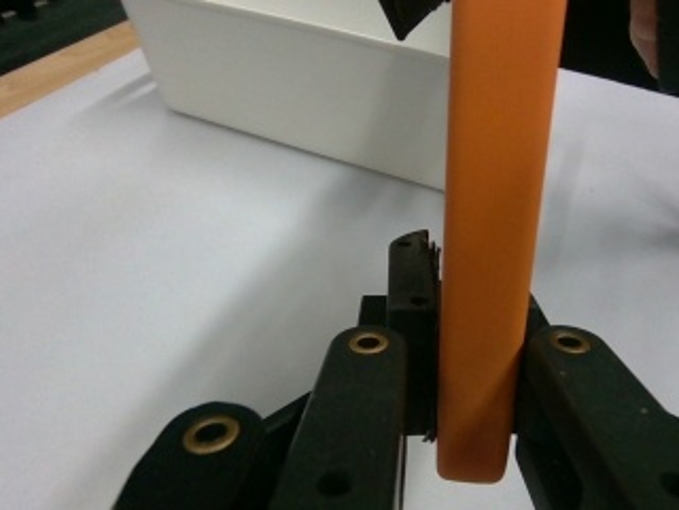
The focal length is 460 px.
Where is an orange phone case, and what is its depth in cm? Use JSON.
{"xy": [506, 32], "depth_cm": 5.9}
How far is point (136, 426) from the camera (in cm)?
19.5
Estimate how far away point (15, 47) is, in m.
1.708
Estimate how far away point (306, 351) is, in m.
0.225
